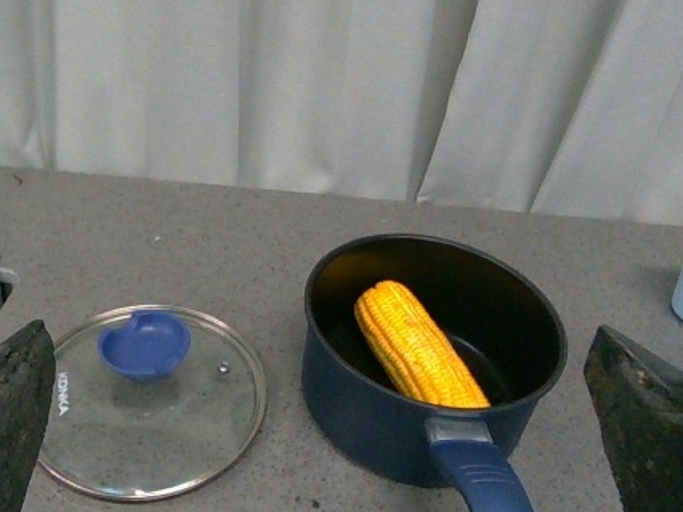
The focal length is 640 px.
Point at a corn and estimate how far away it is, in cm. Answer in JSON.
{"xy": [425, 369], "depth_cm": 40.9}
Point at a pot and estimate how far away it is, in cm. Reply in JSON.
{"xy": [497, 318], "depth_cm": 47.6}
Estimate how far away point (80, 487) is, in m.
0.392
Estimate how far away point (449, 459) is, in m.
0.327
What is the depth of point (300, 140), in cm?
68.7
